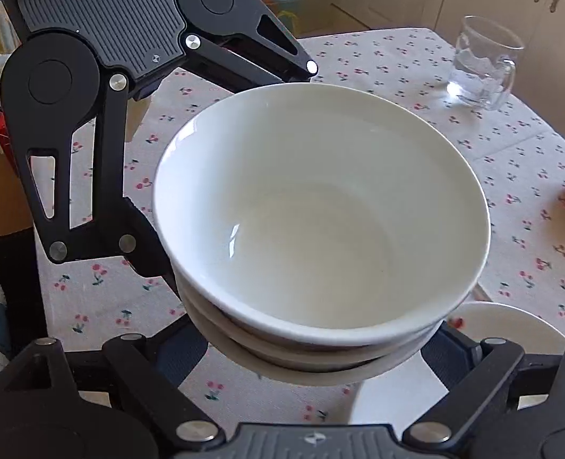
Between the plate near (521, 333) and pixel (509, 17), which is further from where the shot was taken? Pixel (509, 17)
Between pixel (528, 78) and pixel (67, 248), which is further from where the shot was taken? Pixel (528, 78)
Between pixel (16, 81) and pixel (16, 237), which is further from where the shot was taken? Pixel (16, 237)
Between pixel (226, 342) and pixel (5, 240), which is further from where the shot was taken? Pixel (5, 240)
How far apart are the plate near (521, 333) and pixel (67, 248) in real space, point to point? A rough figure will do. 26cm
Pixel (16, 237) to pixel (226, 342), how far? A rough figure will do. 42cm
